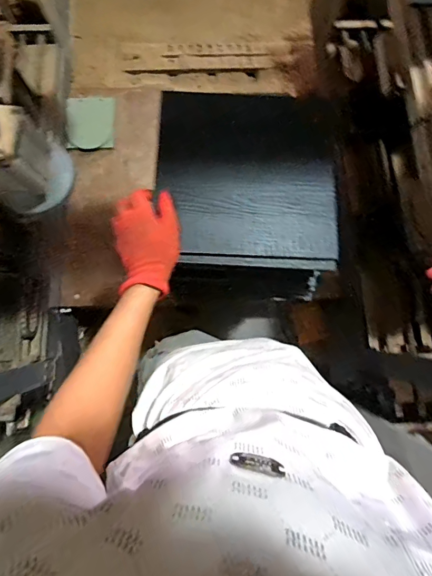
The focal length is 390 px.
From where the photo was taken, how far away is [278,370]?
0.461 meters

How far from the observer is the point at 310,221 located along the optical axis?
1.924 feet

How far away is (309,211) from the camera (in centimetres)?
58.9

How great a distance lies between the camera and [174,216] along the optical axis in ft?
1.838

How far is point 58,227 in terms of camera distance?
3.597 feet

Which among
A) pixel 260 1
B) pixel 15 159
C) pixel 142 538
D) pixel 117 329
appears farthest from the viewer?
pixel 260 1

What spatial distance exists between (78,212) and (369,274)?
0.832 metres

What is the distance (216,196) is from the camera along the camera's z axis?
0.590 meters

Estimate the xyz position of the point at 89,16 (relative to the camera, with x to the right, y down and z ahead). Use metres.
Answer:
(-0.558, -1.197, 1.531)

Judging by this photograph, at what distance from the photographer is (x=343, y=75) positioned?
1.042 m

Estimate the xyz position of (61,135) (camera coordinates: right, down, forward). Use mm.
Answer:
(-469, -467, 1115)

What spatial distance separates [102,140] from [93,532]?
118.6cm

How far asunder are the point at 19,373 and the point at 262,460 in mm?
860

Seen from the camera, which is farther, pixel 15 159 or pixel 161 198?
pixel 161 198

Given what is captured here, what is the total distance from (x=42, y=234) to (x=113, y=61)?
81.8 centimetres

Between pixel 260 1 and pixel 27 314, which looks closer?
pixel 27 314

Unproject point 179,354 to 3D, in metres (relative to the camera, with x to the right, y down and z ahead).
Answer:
(-0.052, 0.088, 0.576)

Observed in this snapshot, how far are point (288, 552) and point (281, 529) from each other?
1.1 centimetres

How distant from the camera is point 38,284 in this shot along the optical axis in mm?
1056

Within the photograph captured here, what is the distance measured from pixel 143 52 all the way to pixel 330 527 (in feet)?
5.321

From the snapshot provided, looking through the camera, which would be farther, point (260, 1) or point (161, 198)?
point (260, 1)

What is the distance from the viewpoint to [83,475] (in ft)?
0.952

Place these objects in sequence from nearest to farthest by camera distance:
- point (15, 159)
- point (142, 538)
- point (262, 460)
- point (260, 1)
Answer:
1. point (142, 538)
2. point (262, 460)
3. point (15, 159)
4. point (260, 1)
